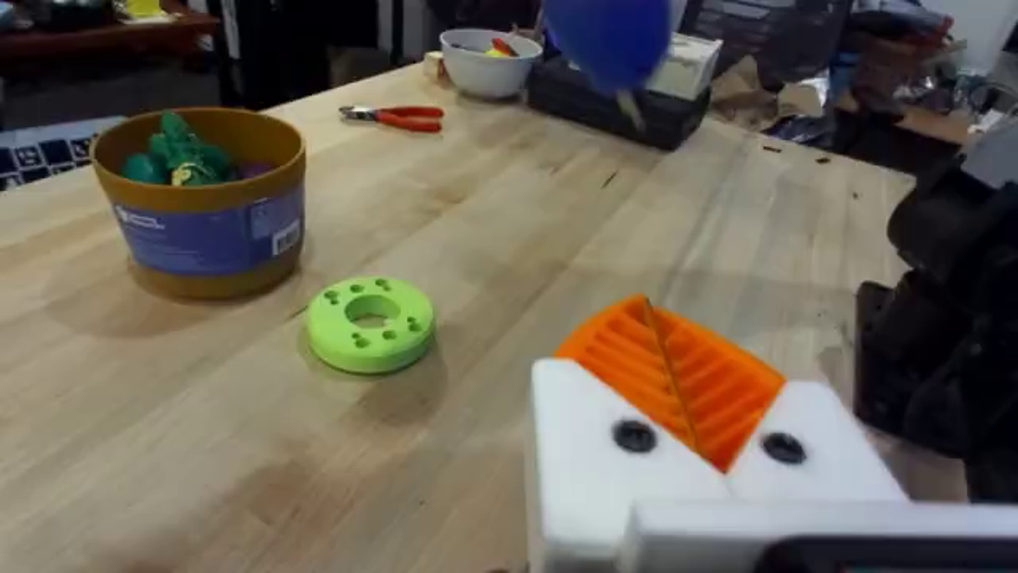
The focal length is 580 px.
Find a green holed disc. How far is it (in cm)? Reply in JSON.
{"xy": [369, 312], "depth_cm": 42.5}
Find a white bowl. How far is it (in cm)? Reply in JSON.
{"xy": [489, 77], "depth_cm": 82.0}
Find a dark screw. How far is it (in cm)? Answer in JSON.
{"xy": [633, 436], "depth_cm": 11.4}
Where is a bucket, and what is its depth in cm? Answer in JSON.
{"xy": [213, 236], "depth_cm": 38.5}
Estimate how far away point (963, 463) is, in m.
0.39
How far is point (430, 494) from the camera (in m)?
0.32
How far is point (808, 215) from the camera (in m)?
0.67
